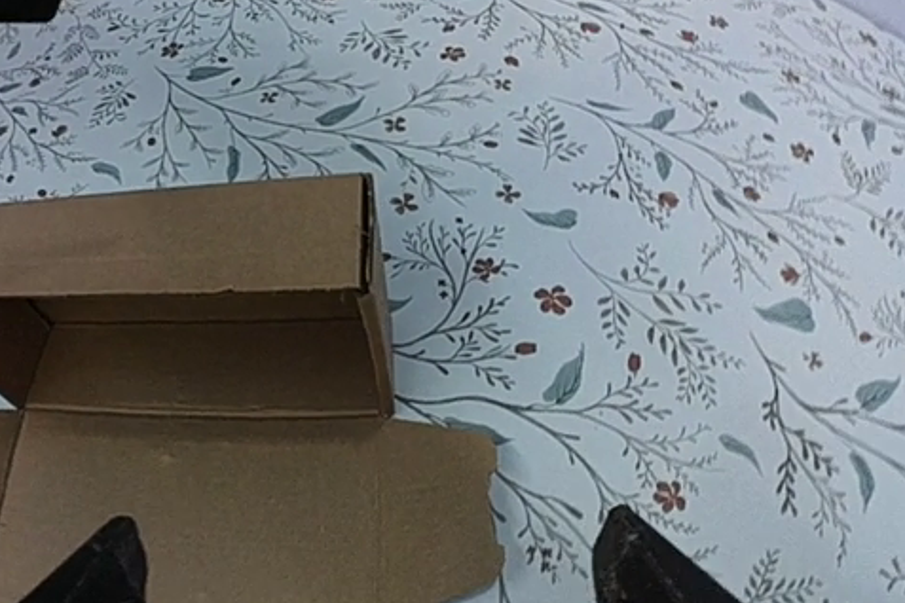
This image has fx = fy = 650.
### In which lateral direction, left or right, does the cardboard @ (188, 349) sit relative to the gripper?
Left.

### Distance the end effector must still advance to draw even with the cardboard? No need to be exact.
7 in.

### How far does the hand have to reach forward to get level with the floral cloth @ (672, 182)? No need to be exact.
9 in.

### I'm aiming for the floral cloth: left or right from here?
Right.

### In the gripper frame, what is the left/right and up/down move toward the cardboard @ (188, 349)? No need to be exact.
Left: 3 in and down: 4 in.

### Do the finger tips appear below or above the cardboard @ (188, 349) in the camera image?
Below.

